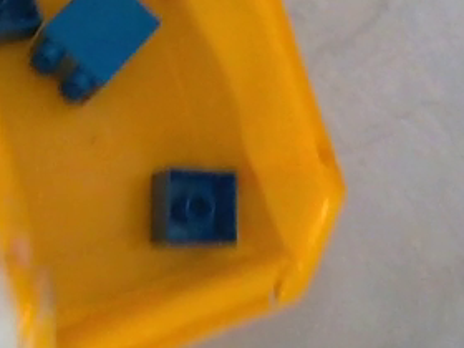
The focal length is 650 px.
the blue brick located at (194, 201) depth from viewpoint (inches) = 10.7
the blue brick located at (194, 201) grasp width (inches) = 1.4
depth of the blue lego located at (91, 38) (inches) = 9.9
